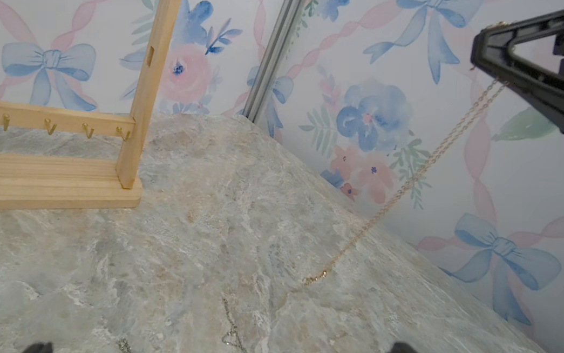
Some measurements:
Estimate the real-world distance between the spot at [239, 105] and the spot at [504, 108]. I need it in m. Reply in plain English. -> In the real scene, the spot at [239, 105] and the spot at [504, 108] are separated by 0.532 m, point to point.
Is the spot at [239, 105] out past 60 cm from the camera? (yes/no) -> yes
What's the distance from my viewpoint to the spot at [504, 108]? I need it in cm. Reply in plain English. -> In this image, the depth of the spot at [504, 108] is roughly 64.3 cm.
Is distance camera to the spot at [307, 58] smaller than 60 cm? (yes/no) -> no
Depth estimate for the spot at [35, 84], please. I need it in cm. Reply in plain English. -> From where the picture was taken, the spot at [35, 84] is about 51.5 cm away.
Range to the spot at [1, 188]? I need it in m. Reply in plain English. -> The spot at [1, 188] appears at a camera distance of 0.349 m.
